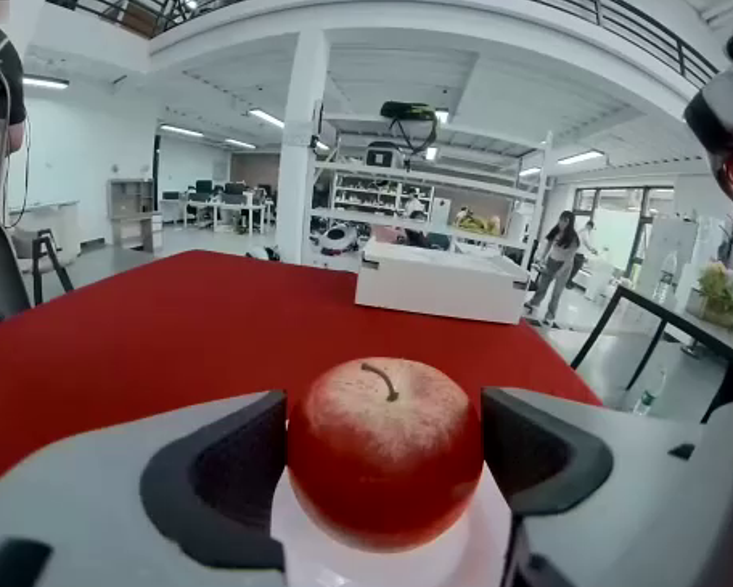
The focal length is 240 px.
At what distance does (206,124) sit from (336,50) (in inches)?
172.85

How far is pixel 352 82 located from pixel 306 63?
1743 mm

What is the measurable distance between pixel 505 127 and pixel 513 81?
1.66m

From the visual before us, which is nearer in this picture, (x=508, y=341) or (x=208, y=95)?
(x=508, y=341)

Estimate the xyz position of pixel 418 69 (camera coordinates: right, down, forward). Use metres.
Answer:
(0.606, -2.751, 2.242)

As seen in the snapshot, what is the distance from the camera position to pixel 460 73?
2.10 meters

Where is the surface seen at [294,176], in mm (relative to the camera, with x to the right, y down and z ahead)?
(-629, -1003, 1918)

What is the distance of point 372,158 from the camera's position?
1.97 m

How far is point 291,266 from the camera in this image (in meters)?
0.49

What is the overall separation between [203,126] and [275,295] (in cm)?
677.3

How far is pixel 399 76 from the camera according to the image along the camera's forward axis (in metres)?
2.48

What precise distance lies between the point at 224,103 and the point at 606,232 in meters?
8.31

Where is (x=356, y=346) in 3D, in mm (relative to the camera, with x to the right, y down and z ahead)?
(-11, 57, 259)

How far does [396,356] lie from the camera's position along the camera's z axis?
24.9 centimetres

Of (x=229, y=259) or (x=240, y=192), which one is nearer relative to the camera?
(x=229, y=259)

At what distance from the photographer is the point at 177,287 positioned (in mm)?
331

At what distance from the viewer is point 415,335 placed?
290mm

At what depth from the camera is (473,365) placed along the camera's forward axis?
24.0 cm

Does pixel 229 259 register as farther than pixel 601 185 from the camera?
No

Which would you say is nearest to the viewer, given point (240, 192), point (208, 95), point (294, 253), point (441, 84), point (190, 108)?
point (294, 253)

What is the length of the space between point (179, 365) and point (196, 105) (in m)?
5.92

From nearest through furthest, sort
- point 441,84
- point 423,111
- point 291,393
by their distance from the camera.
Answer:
point 291,393
point 423,111
point 441,84

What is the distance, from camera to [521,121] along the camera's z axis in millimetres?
2907
